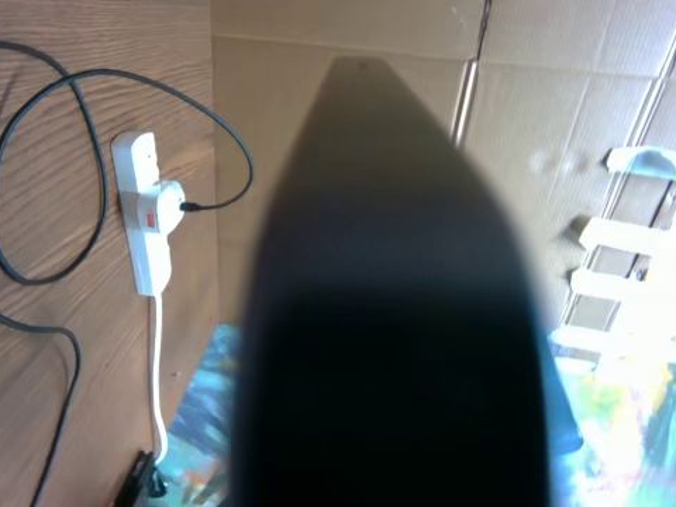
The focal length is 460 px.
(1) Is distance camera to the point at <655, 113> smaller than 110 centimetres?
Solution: Yep.
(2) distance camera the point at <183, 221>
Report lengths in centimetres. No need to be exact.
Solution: About 71 centimetres from the camera.
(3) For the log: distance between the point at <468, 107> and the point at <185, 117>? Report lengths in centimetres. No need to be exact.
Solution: Best guess: 47 centimetres.
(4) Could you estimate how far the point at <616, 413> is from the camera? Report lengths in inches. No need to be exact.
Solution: Somewhere near 44 inches.
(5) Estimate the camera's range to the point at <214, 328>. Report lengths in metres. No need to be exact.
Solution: Around 0.97 metres.
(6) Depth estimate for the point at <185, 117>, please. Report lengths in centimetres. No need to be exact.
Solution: It's roughly 68 centimetres from the lens.
